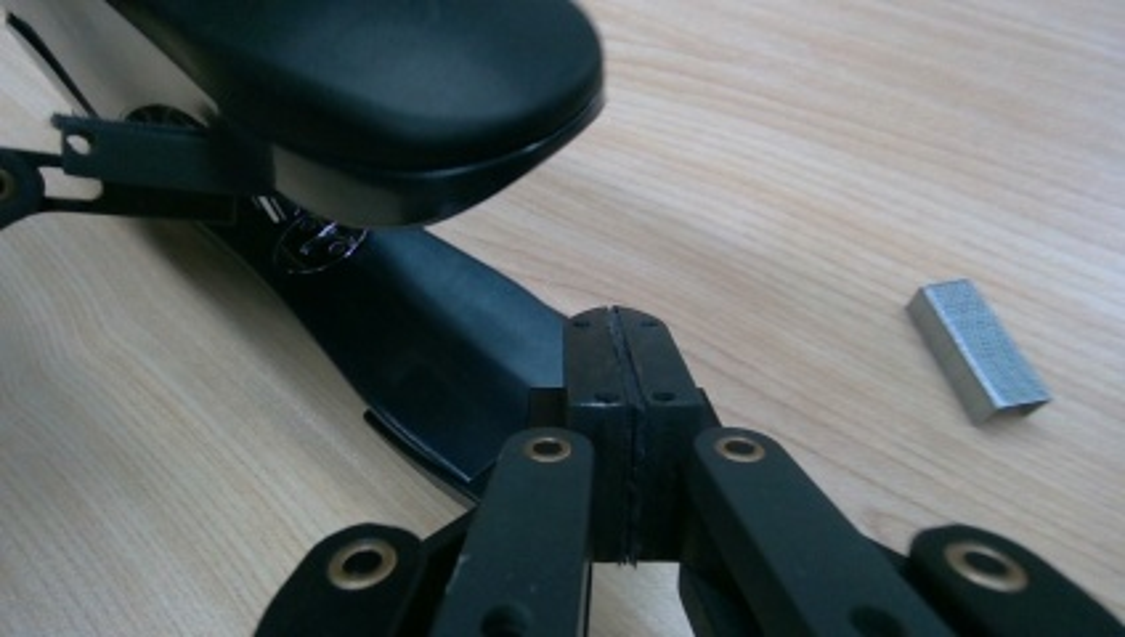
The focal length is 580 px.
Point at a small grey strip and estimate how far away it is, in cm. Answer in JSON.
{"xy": [993, 378], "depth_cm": 12.9}
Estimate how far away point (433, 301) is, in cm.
14.6
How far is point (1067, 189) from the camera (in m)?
0.171
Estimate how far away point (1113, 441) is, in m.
0.129
